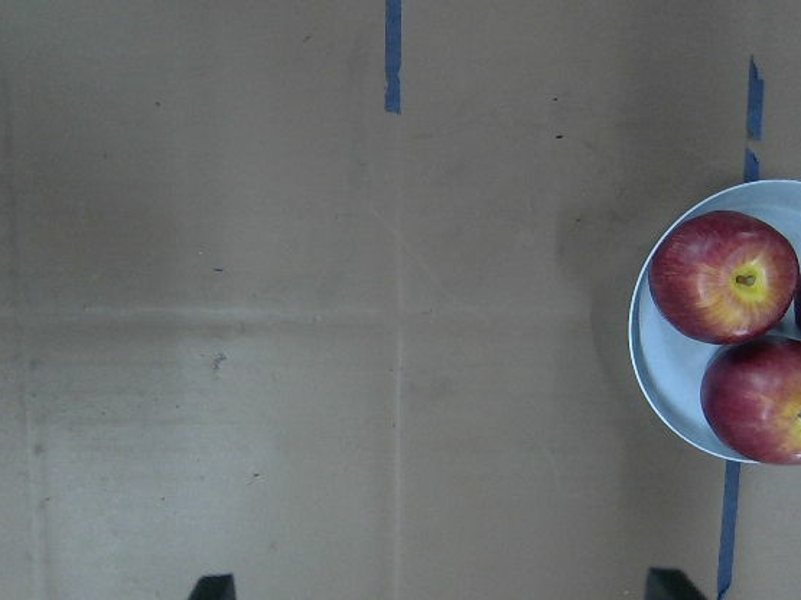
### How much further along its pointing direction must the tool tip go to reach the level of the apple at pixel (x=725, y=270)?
Something like 22.6 cm.

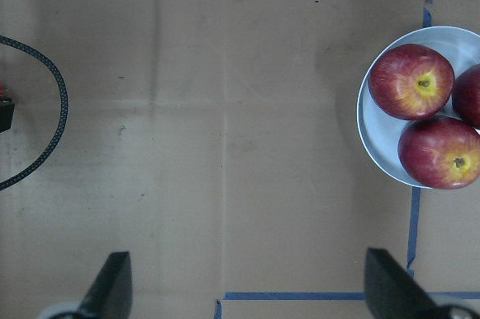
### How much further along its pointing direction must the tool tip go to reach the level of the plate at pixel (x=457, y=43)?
Something like 28.7 cm.

